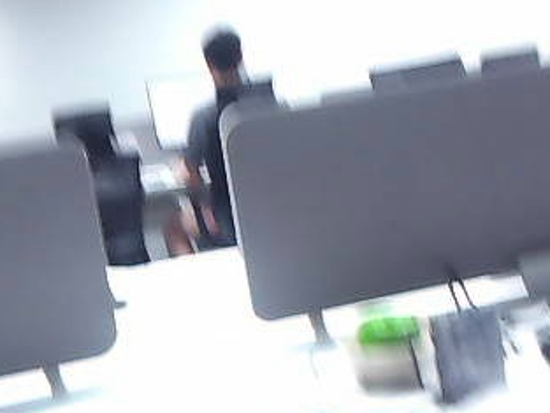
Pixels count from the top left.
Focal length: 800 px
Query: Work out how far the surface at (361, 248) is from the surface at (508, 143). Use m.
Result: Roughly 0.30 metres in a straight line.
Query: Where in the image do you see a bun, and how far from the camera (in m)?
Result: No bun in view, so I can't say.
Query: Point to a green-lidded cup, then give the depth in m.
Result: (389, 336), 1.04 metres
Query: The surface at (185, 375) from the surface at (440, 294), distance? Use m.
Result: They're about 0.49 metres apart.
